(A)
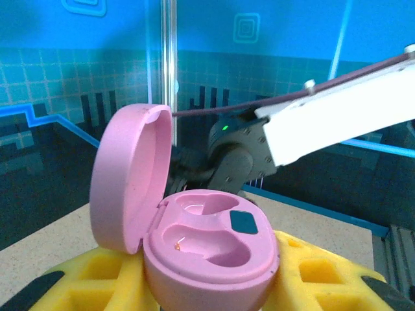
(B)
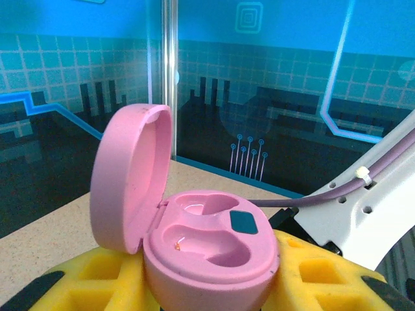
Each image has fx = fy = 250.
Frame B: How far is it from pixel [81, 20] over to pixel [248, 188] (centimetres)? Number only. 61.4
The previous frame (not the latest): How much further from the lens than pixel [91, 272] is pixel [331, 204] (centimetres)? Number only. 66.5
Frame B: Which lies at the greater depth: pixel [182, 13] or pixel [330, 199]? pixel [182, 13]
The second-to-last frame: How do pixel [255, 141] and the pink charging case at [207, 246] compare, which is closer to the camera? pink charging case at [207, 246]
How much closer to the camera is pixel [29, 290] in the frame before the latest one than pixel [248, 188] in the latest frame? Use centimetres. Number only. 71.6
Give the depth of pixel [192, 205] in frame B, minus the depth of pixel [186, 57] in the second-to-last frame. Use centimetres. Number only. -71.2
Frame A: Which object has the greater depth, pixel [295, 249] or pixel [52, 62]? pixel [52, 62]
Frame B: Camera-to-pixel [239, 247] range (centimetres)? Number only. 7.3
